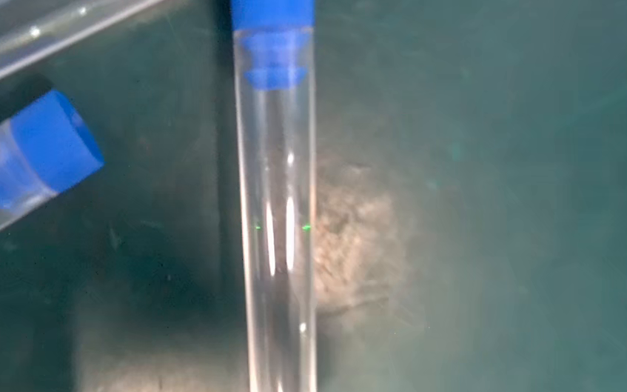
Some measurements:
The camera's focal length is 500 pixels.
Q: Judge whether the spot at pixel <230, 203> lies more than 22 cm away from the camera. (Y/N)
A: N
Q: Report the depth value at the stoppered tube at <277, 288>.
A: 11.6 cm
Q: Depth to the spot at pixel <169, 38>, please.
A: 9.6 cm
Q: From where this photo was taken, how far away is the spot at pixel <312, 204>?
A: 11.4 cm
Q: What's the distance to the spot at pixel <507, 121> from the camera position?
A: 12.5 cm
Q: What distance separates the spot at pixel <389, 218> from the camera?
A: 12.2 cm
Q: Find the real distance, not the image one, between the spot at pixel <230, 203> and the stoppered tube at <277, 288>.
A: 2.2 cm
